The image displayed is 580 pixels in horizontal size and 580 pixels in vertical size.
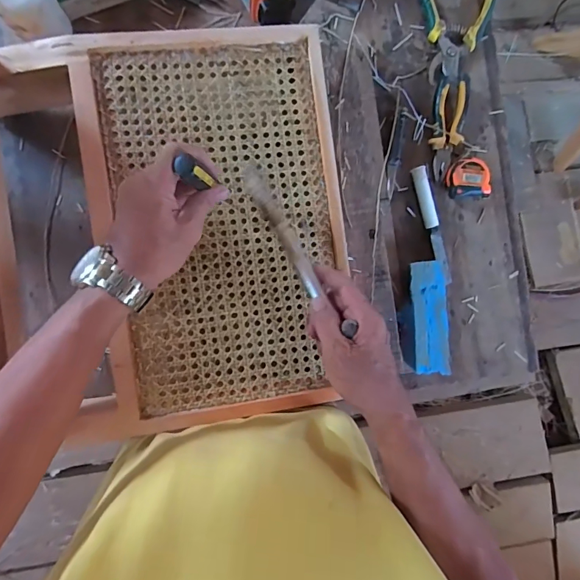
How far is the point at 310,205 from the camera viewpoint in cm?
53.5

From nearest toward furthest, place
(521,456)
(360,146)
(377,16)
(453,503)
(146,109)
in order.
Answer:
(453,503) → (146,109) → (360,146) → (377,16) → (521,456)

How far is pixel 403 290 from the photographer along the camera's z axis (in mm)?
616

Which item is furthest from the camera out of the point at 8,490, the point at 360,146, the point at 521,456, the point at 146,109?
the point at 521,456

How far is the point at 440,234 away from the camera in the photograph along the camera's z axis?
2.128 ft

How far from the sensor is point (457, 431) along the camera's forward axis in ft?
4.657

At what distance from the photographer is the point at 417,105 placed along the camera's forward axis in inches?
25.84

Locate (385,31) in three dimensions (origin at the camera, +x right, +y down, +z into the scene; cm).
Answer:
(15.1, -40.9, 64.8)

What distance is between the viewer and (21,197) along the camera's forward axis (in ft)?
2.033

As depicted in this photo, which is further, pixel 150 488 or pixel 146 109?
pixel 146 109

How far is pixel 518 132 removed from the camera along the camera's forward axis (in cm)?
138.1

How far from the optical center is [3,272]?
0.474m

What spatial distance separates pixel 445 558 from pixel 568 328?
4.602 ft

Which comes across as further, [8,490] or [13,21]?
[13,21]

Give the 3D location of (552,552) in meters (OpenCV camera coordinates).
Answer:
(0.941, 0.941, 1.465)

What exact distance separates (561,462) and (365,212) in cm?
141.9

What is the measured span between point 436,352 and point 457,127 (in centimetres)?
35.2

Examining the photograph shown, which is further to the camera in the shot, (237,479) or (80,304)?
(80,304)

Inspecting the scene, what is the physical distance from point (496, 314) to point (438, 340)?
11.9 cm

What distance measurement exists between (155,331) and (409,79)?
1.784 ft

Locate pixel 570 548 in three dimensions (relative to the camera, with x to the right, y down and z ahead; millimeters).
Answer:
(1020, 940, 1487)

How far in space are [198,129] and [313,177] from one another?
0.514ft

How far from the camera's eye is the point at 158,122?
1.668 feet
